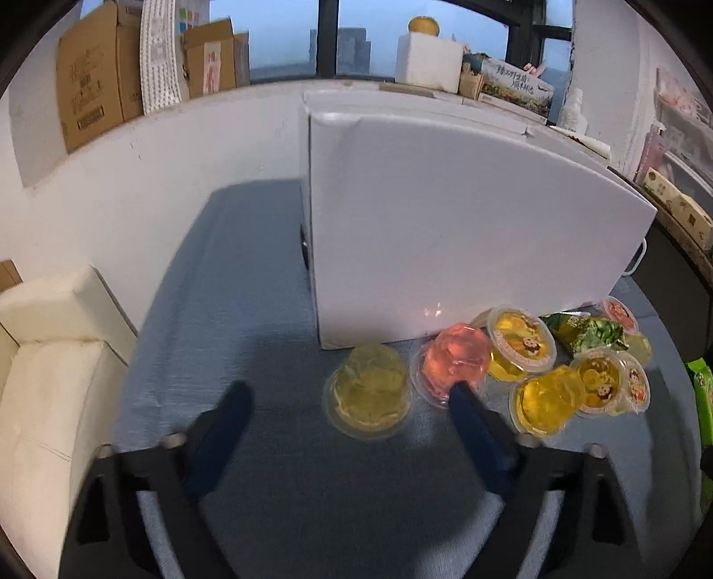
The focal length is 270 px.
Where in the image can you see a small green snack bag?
(588,333)

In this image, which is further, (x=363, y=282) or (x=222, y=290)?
(x=222, y=290)

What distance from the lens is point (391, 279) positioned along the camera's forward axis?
11.8cm

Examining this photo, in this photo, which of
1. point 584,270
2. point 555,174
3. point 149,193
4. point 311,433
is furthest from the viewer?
point 149,193

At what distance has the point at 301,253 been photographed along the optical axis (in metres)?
0.21

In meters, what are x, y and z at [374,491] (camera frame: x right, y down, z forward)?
(0.010, 0.082, 0.102)

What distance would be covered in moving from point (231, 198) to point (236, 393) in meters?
0.27

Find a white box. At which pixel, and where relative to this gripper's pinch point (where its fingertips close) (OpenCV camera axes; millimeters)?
[446, 213], offset (36, -71, -35)

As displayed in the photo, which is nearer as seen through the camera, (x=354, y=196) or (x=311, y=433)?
(x=354, y=196)

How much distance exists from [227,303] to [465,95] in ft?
2.64

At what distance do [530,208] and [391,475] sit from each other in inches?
5.35

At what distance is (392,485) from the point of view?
105mm

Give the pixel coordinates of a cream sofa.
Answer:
(48, 356)

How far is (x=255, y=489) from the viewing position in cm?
9.9

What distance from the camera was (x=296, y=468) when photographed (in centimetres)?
10.8

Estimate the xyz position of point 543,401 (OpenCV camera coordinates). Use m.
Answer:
(0.103, 0.050, 0.114)

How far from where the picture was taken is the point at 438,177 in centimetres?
8.3

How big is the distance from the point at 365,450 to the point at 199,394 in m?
0.09

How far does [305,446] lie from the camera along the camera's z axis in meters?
0.12

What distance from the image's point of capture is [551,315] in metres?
0.17
